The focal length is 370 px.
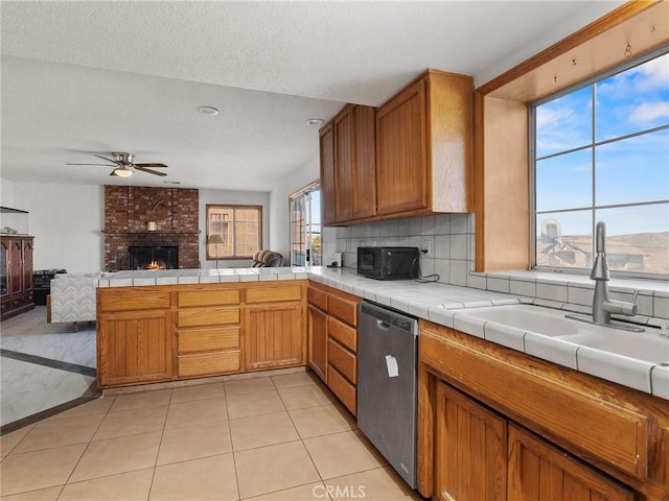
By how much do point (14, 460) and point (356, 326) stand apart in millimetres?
1959

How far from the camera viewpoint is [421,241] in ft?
8.70

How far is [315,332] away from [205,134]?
2.59 m

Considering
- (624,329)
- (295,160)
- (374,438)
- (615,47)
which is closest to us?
(624,329)

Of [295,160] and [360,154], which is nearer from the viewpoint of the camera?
[360,154]

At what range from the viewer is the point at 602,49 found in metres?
1.57

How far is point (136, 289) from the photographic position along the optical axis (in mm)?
2750

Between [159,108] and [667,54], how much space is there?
11.3 feet

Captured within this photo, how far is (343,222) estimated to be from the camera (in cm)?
329

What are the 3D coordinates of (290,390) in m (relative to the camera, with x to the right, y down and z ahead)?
(-0.35, 1.09, 2.85)

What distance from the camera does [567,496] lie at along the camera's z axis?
99 cm

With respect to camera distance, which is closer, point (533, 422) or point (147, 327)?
point (533, 422)

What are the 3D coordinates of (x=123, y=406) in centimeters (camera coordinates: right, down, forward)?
(-149, 110, 258)

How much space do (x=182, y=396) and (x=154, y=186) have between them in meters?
6.38

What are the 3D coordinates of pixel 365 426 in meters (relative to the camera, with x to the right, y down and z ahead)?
(0.17, 0.99, 2.05)

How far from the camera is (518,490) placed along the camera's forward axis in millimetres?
1139

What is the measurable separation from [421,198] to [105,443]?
2.32 metres

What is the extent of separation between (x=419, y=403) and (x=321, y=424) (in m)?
0.97

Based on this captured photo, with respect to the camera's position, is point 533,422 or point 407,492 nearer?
point 533,422

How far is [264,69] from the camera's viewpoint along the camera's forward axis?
6.85 ft

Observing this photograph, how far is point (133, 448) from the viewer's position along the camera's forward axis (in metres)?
2.06

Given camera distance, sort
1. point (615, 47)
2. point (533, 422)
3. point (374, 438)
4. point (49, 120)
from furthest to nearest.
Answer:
point (49, 120) → point (374, 438) → point (615, 47) → point (533, 422)

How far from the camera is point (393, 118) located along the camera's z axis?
7.98 ft
